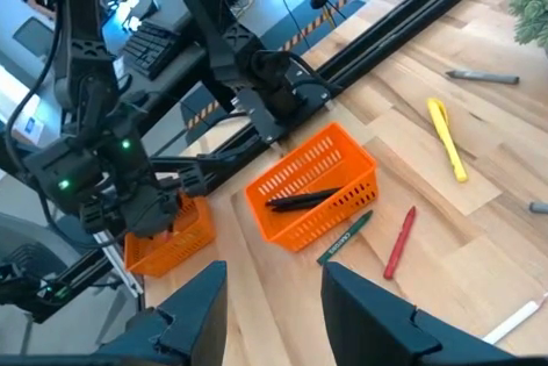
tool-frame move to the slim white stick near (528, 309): 22.1 cm right, 12.4 cm down, 15.9 cm forward
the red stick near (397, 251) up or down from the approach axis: down
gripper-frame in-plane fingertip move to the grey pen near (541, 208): 25.8 cm right, 5.9 cm down
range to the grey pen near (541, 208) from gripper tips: 34.4 cm
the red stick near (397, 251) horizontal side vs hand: right
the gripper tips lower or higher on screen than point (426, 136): lower
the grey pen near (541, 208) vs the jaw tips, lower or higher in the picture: higher
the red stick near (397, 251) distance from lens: 39.3 cm
